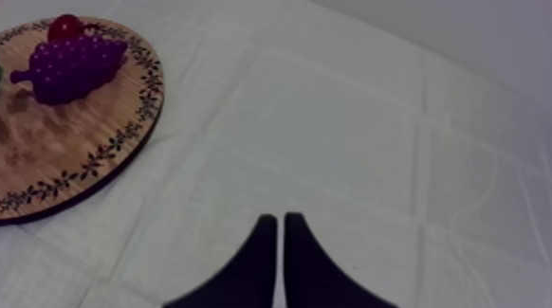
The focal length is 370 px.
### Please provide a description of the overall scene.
A round wooden board with a dark leafy border rests at the left on a creased white covering, holding what appears to be imitation fruit. Most of the remaining surface is empty, and the dark tips of a gripper extend into view from the bottom edge.

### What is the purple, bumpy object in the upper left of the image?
It appears to be a bunch of toy grapes.

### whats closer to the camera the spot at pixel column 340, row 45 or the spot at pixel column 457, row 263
the spot at pixel column 457, row 263

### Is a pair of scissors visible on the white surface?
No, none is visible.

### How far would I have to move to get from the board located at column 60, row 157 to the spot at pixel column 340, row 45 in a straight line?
15.8 inches

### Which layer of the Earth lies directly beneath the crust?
The mantle.

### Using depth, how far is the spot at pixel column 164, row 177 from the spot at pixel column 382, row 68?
13.7 inches

